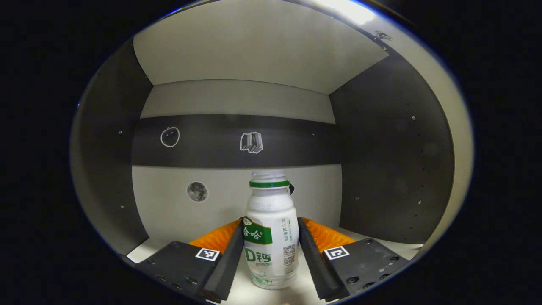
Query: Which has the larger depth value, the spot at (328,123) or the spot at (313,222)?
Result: spot at (328,123)
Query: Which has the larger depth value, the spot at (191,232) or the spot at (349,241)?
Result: spot at (191,232)
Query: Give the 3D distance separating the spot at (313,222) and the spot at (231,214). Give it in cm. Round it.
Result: 17
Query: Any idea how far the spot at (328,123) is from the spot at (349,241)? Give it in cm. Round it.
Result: 31
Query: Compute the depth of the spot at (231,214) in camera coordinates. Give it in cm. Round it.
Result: 23
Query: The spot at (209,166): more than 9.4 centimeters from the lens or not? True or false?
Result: True
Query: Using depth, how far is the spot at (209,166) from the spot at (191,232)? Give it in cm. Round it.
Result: 17
